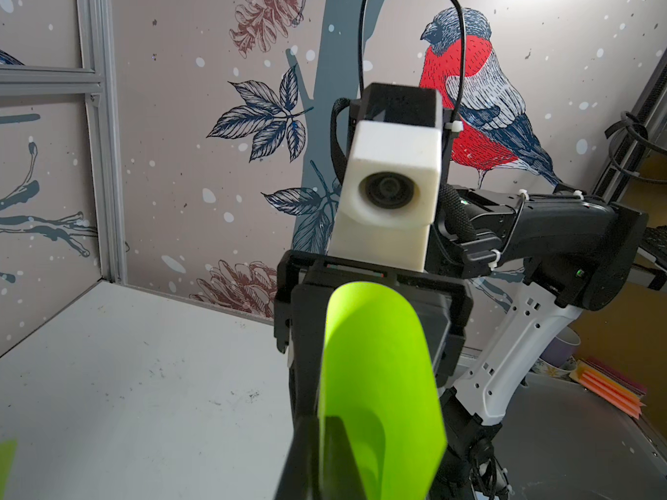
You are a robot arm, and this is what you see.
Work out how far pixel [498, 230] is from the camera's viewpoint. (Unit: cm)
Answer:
28.5 centimetres
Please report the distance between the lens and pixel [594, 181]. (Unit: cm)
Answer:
66.8 centimetres
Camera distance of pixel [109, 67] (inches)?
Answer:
24.5 inches
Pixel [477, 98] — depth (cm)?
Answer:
61.8 centimetres
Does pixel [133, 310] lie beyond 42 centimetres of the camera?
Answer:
yes
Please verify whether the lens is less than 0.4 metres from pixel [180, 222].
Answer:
no
